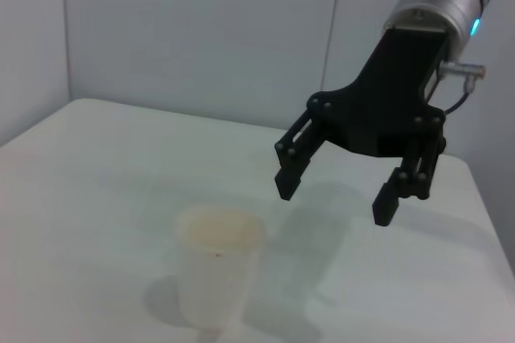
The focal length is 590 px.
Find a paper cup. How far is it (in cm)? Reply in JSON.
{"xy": [216, 267], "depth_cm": 42.7}
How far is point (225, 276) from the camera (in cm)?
43.2
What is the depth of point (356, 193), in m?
0.720
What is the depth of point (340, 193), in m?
0.715
